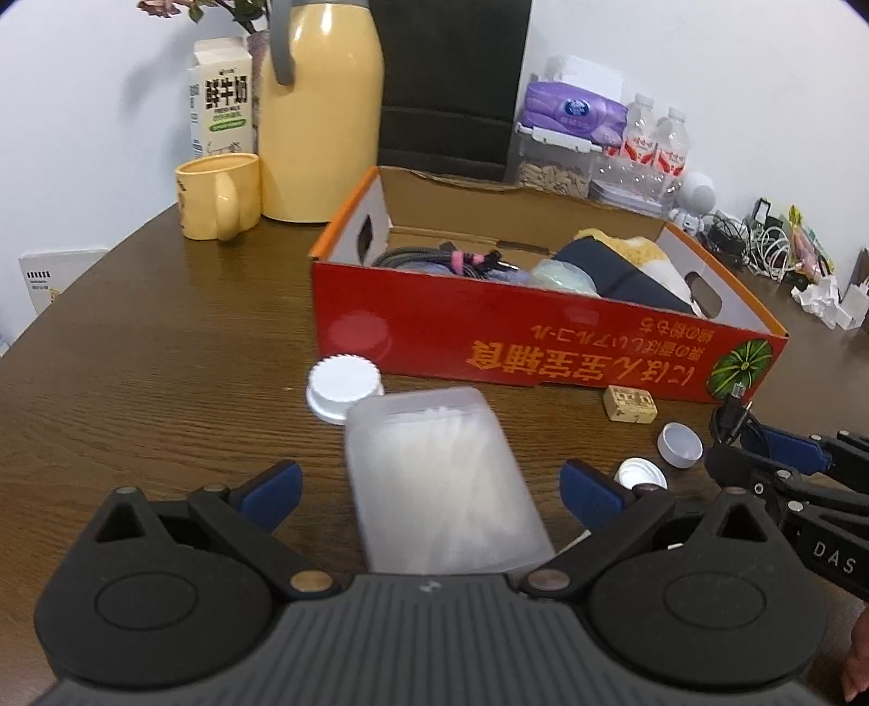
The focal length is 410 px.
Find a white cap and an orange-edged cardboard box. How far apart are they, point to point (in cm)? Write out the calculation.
White cap: pixel (339, 380), depth: about 20.8 cm
Orange-edged cardboard box: pixel (411, 322), depth: about 21.2 cm
Gap in the image plane: about 4.8 cm
Depth gap = 21.2 - 20.8 = 0.4 cm
Total distance = sqrt(gap in the image plane^2 + depth gap^2) = sqrt(4.8^2 + 0.4^2) = 4.8 cm
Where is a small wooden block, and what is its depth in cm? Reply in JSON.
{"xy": [629, 405], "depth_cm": 22.5}
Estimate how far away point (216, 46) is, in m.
0.346
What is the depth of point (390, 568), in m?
0.115
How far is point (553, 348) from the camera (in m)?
0.221
